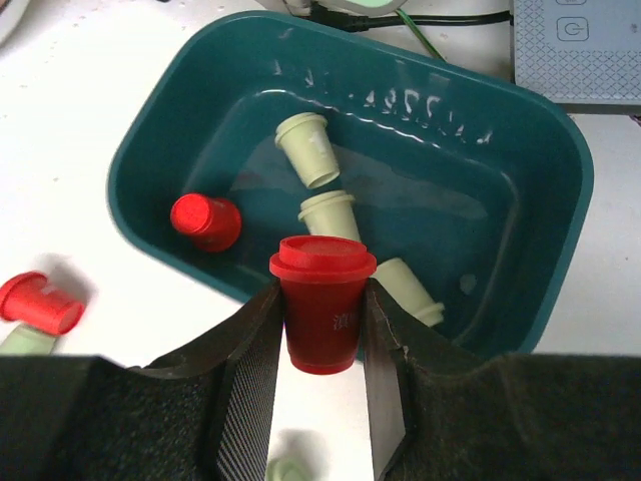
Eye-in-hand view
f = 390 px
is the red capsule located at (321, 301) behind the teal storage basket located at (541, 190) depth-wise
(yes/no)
no
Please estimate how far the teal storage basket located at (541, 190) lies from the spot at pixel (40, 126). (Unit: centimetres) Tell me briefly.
I get 37.8 centimeters.
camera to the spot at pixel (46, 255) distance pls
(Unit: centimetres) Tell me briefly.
The spot at pixel (46, 255) sits about 29.0 centimeters away.
